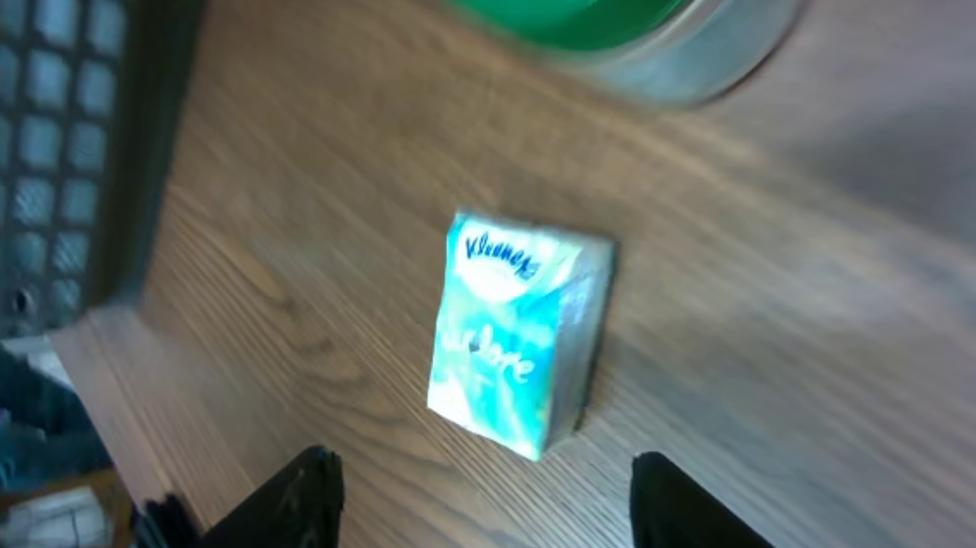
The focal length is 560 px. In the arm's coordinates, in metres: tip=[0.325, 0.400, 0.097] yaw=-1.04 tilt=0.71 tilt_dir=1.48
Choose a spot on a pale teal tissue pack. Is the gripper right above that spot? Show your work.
Pale teal tissue pack: at (528, 273)
Going straight down, the gripper lands at: (682, 373)
Offset right in the image: about -0.039 m
Offset up in the image: about 0.032 m
Image right, in the arm's axes = (cos(yaw), sin(yaw)) = (cos(-1.04), sin(-1.04)) = (0.506, -0.862)
Image up, in the arm's axes = (-sin(yaw), cos(yaw)) = (0.862, 0.506)
Move = offset right * image right + offset up * image up = -0.039 * (0.506, -0.862) + 0.032 * (0.862, 0.506) = (0.008, 0.050) m
Target = tip + move = (0.325, 0.400) + (0.008, 0.050) = (0.333, 0.450) m
Length of the move = sqrt(0.008^2 + 0.050^2) = 0.051 m
Lined up (within 0.02 m)? 0.051 >= 0.02, so no
